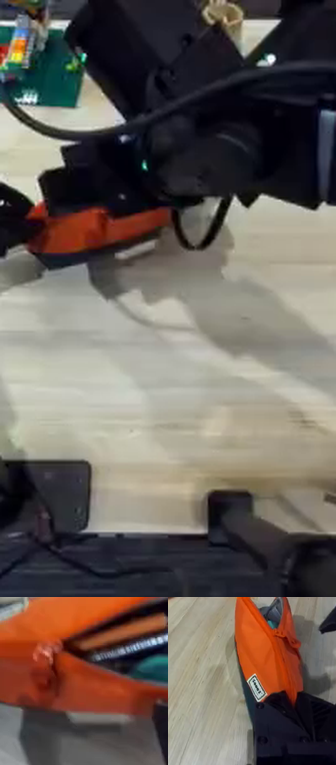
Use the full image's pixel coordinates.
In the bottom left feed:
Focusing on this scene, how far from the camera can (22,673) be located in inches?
9.93

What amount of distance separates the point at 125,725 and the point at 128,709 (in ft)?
0.257

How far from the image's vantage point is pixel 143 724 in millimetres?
314

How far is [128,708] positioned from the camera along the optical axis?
24.1cm

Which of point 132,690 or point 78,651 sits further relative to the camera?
point 78,651

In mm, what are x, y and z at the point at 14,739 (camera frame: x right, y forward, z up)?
(-62, 332, -53)

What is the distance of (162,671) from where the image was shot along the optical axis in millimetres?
266

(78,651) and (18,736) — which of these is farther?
(18,736)

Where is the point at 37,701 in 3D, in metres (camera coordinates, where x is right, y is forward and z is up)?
(-0.034, 0.270, -0.015)

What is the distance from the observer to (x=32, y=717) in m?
0.329

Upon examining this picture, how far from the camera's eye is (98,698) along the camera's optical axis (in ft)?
0.791

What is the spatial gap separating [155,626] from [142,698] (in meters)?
0.056

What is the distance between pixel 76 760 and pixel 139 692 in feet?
0.378

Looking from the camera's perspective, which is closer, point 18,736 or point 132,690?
point 132,690

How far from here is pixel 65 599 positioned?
253mm

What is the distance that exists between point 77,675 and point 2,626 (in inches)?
2.80

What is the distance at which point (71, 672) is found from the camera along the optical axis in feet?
0.763
